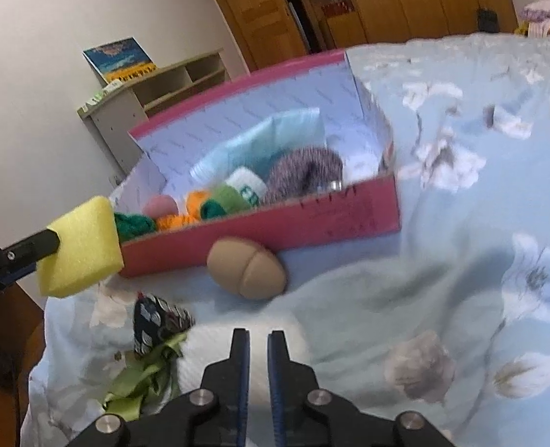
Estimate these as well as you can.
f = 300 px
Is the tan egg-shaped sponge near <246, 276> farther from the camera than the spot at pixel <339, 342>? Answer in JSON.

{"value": true}

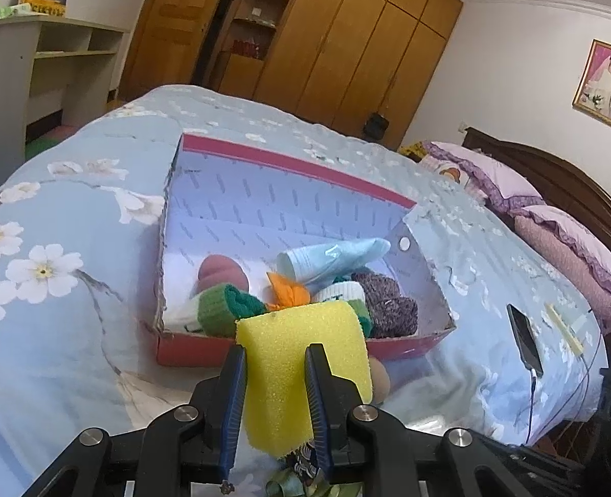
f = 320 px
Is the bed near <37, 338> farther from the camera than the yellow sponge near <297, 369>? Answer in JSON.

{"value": true}

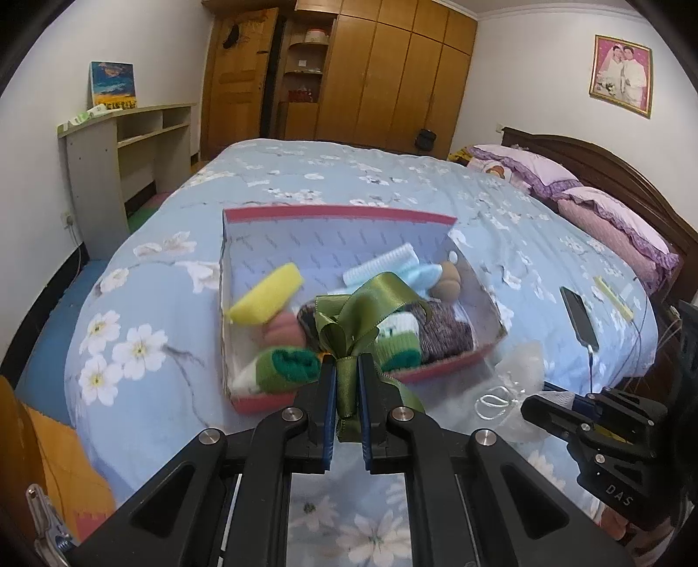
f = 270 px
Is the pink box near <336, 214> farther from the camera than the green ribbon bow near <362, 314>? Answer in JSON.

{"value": true}

